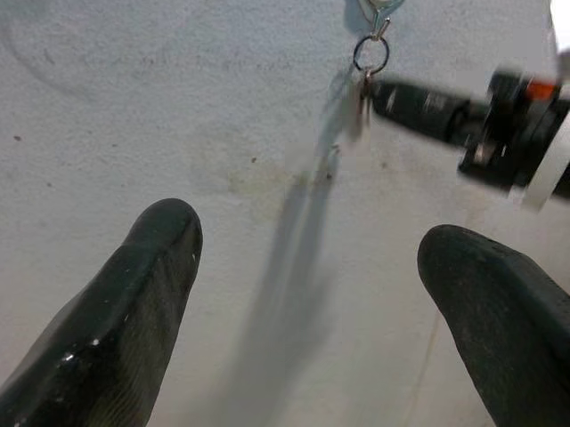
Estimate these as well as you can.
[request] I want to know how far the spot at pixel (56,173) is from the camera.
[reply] ~23.6 cm
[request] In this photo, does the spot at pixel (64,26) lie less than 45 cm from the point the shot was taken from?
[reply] Yep
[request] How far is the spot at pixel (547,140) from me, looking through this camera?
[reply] ~16.8 cm
